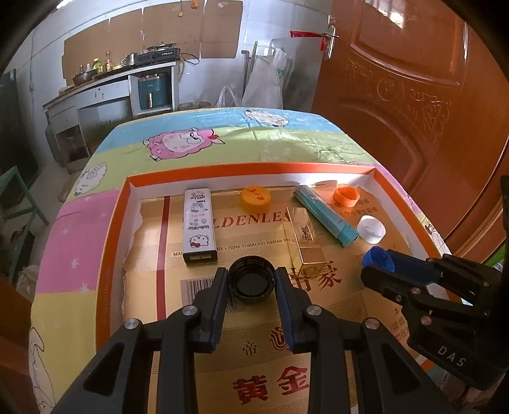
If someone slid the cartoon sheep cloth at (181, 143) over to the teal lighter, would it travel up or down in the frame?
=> down
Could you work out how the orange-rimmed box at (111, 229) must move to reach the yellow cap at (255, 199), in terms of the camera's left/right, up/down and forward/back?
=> 0.108 m to the right, 0.027 m up, 0.060 m forward
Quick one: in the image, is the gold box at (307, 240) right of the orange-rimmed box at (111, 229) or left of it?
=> right
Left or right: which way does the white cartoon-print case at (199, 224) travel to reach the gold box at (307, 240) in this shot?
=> right
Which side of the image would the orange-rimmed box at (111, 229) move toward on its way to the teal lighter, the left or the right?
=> right
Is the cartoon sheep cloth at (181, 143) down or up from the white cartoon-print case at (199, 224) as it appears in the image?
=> up
